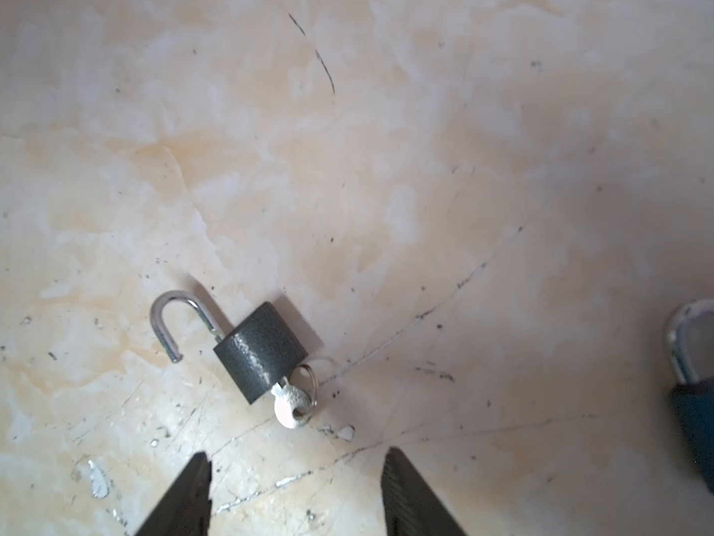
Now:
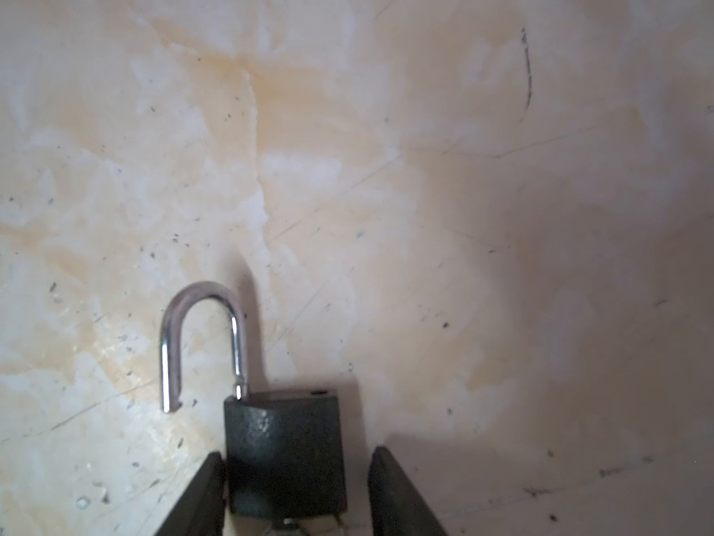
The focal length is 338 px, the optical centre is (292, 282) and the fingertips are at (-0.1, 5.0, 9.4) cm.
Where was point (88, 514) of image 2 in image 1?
[160, 448]
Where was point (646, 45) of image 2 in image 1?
[390, 27]
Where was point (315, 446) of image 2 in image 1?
[267, 333]
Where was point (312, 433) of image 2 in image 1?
[262, 328]
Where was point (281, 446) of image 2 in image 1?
[251, 346]
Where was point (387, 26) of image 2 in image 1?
[237, 85]
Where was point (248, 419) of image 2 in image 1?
[228, 345]
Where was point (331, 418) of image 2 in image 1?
[268, 314]
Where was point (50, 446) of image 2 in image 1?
[124, 417]
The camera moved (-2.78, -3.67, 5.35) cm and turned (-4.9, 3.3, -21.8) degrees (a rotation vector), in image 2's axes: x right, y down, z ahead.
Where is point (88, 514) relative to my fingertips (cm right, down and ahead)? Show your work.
Same point in image 1: (160, 448)
Lens distortion: small
With the camera's turn undone = (160, 448) rotated by (4.9, -3.3, 21.8) degrees = (95, 355)
Disparity in y = 355 - 514 = -159 px
Pixels from centre = 355 - 282 = 73 px
Depth = (focal length * move down - pixels from centre * move ahead) / disparity = (338 * (-3.67) - 73 * 5.35) / (-159) = (-1240.46 - 390.55) / (-159) = -1631.01 / (-159) = 10.3 cm
Right of the camera: about -6.3 cm
Down from the camera: about 6.6 cm
Offset = (right, down, depth) - fingertips = (-6.3, 6.6, 10.3) - (-0.1, 5.0, 9.4) = (-6.2, 1.6, 0.9) cm
Would the fingertips close on that exact spot? no
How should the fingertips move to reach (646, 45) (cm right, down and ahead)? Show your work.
Same point in image 1: (390, 27)
Lens distortion: small
With the camera's turn undone = (390, 27) rotated by (4.9, -3.3, 21.8) degrees = (471, 41)
Disparity in x = 471 - 646 = -175 px
Pixels from centre = 471 - 292 = 179 px
Depth = (focal length * move right - pixels from centre * move ahead) / disparity = (338 * (-2.78) - 179 * 5.35) / (-175) = (-939.64 - 957.65) / (-175) = -1897.29 / (-175) = 10.8 cm
Right of the camera: about 11.4 cm
Down from the camera: about -7.1 cm
Offset = (right, down, depth) - fingertips = (11.4, -7.1, 10.8) - (-0.1, 5.0, 9.4) = (11.5, -12.1, 1.4) cm
Would the fingertips close on that exact spot? no
